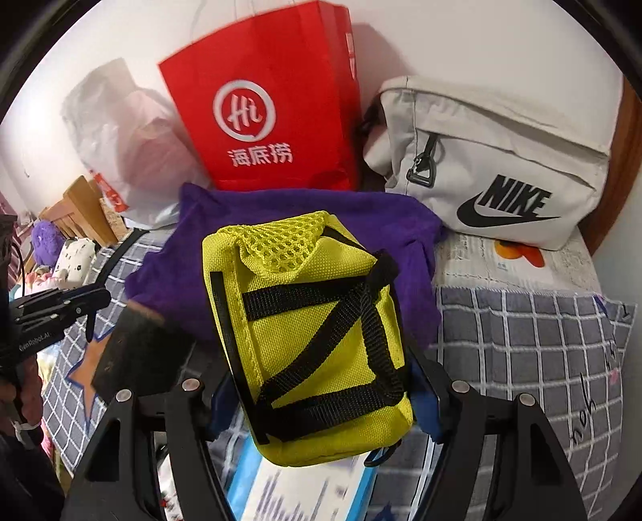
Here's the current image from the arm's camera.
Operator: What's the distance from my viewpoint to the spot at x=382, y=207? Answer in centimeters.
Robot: 28.0 centimeters.
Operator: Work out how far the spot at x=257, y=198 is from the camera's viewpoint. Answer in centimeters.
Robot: 33.1 centimeters.
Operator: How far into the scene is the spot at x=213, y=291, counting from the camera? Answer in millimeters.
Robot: 81 millimeters.
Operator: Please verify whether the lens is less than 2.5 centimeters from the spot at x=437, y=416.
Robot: No.
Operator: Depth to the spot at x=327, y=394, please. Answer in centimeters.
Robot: 8.4 centimeters.
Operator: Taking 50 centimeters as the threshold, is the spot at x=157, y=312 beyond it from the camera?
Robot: No.
